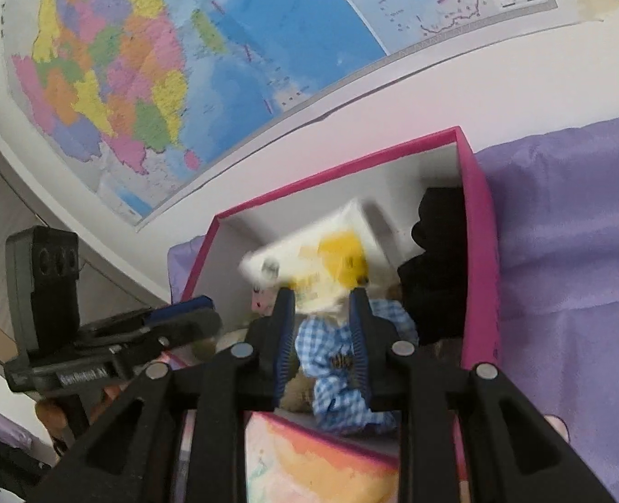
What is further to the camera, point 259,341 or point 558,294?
point 558,294

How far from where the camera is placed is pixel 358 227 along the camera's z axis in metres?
0.222

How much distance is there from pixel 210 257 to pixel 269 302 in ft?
0.290

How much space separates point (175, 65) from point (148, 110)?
96mm

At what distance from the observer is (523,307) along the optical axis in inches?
6.00

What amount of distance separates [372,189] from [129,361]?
7.83 inches

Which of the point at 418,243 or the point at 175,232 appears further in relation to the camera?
the point at 175,232

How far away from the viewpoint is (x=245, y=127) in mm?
257

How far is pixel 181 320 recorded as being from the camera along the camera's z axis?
6.16 inches

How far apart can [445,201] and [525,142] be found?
10.1 centimetres

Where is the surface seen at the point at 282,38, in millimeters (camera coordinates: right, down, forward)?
(-22, -155, 163)

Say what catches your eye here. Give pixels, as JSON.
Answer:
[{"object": "pastel printed pack", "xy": [322, 478]}, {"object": "box", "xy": [480, 232]}]

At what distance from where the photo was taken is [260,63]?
18.8 centimetres

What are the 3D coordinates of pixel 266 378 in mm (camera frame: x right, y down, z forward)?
(-13, 38, 77)

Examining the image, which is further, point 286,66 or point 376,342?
point 286,66

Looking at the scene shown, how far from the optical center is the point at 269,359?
0.266 ft

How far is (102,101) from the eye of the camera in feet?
0.915

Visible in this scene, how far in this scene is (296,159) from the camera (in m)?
0.276
